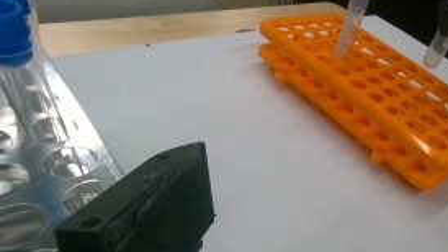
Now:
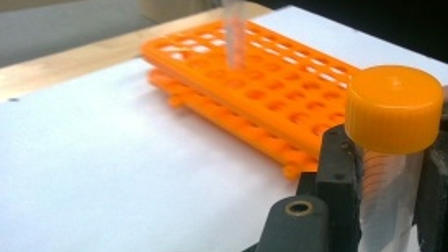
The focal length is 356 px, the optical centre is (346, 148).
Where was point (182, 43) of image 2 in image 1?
[295, 27]
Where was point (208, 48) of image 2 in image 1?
[315, 36]
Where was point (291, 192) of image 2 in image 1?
[373, 175]
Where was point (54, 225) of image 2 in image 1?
hidden
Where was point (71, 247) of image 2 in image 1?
hidden
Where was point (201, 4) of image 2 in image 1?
out of view
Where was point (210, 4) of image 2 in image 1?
out of view
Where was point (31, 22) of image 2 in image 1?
out of view
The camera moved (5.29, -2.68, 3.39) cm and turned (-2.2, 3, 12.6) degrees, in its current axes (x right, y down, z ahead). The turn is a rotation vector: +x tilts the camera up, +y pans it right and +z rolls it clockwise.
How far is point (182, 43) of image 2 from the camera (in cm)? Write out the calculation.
In image 1: (295, 27)
Lens distortion: small
Corrected for the turn = (295, 27) rotated by (2.2, -3, -12.6) degrees = (248, 27)
Shift in x = 248 - 182 = 66 px
Pixels from centre = 248 - 346 = -98 px
Depth = (focal length * move right - pixels from centre * move ahead) / shift = (356 * 5.29 - (-98) * 3.39) / 66 = (1883.24 - (-332.22)) / 66 = 2215.46 / 66 = 33.6 cm
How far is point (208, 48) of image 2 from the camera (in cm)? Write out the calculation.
In image 1: (315, 36)
Lens distortion: small
Corrected for the turn = (315, 36) rotated by (2.2, -3, -12.6) degrees = (270, 32)
Shift in x = 270 - 208 = 62 px
Pixels from centre = 270 - 346 = -76 px
Depth = (focal length * move right - pixels from centre * move ahead) / shift = (356 * 5.29 - (-76) * 3.39) / 62 = (1883.24 - (-257.64)) / 62 = 2140.88 / 62 = 34.5 cm
